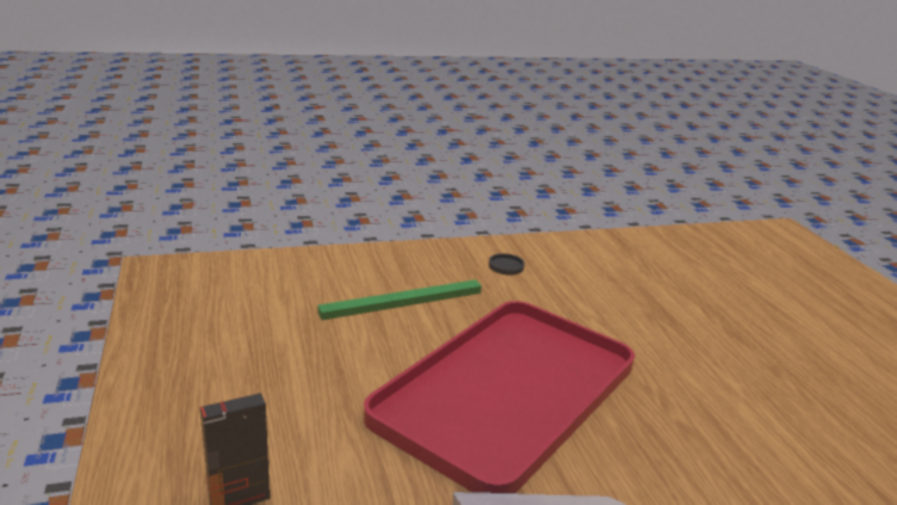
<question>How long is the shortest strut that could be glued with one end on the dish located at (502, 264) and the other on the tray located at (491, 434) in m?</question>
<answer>about 0.10 m</answer>
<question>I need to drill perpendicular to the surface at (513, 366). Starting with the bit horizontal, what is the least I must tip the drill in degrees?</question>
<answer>about 90 deg</answer>
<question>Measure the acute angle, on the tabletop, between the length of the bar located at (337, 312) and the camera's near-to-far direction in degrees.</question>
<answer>about 63 deg</answer>
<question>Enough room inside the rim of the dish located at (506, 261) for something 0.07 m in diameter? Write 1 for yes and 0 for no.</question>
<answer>0</answer>
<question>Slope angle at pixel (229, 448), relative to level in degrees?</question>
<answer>about 90 deg</answer>
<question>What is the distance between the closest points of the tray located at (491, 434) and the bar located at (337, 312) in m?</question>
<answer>about 0.06 m</answer>
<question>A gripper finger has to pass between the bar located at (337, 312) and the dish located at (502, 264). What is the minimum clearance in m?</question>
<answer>about 0.06 m</answer>
